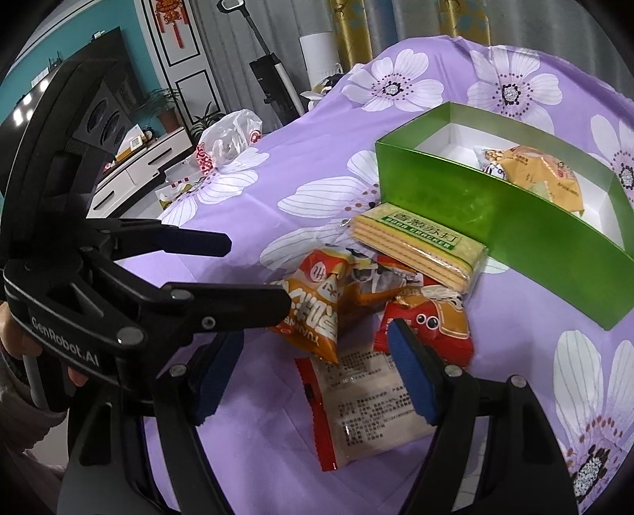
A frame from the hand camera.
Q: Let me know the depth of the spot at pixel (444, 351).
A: 115 mm
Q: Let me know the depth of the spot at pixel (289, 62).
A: 1109 mm
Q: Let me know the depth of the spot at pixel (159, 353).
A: 50 mm
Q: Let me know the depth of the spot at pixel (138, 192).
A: 1525 mm
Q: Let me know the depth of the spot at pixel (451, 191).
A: 160 mm
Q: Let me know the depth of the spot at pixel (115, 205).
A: 1413 mm
